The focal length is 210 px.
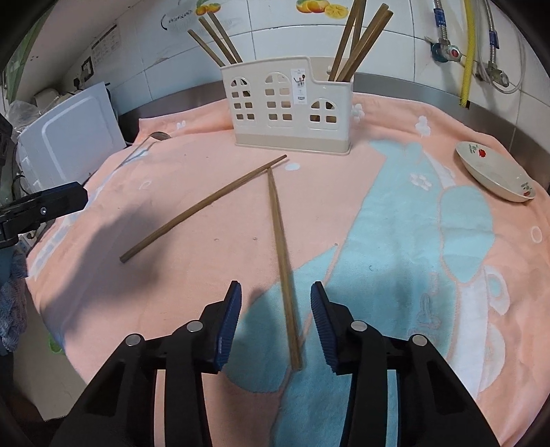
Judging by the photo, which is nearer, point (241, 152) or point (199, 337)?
point (199, 337)

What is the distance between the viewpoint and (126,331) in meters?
0.13

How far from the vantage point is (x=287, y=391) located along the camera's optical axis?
0.10 meters

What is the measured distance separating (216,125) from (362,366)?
0.48 m

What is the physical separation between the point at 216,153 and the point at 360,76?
1.005ft

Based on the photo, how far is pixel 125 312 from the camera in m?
0.14

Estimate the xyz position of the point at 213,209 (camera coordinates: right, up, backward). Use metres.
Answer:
(-0.065, 0.025, -0.217)

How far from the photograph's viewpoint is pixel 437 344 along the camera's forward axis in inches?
3.74

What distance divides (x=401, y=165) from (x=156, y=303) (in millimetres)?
333

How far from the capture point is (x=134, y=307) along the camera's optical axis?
0.14 meters

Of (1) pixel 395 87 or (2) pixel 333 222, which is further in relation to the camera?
(1) pixel 395 87

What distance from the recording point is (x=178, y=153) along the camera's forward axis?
0.35 metres

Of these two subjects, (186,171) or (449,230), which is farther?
(186,171)

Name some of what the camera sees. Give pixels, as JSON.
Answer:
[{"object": "small white dish", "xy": [495, 172]}, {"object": "white appliance", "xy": [68, 134]}]

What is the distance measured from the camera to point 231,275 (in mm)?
157

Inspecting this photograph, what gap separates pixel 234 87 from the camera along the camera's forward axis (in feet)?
0.85

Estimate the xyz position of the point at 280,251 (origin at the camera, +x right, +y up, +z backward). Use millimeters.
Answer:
(5, -14, -167)

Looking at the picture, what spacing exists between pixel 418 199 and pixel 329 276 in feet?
0.49
